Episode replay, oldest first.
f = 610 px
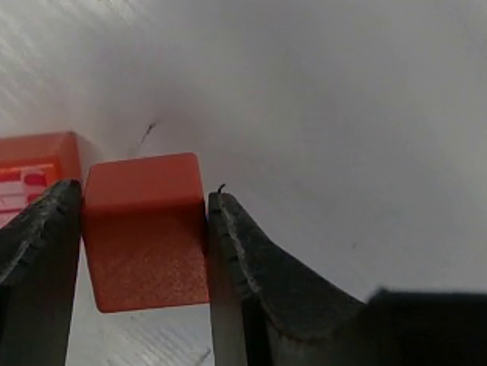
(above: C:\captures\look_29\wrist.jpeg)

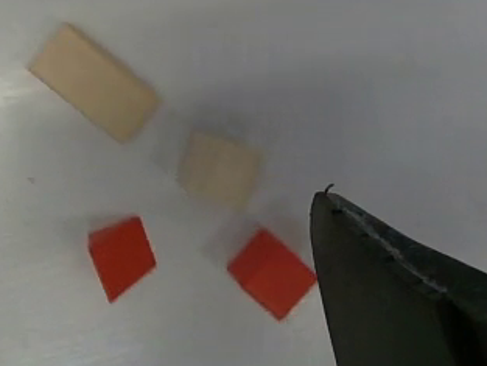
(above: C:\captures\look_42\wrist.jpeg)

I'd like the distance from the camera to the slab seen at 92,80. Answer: 0.281 metres
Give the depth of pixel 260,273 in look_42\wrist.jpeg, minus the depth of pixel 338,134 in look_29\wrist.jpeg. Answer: 0.099 metres
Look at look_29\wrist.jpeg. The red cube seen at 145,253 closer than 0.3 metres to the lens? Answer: Yes
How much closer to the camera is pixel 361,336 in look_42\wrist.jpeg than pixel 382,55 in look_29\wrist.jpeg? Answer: 0.082 metres
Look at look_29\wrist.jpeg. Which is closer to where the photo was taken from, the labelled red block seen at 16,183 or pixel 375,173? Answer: The labelled red block seen at 16,183
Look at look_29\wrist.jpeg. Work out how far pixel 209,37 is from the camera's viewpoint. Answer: 0.189 metres
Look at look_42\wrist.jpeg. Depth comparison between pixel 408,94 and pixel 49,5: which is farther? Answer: Pixel 408,94
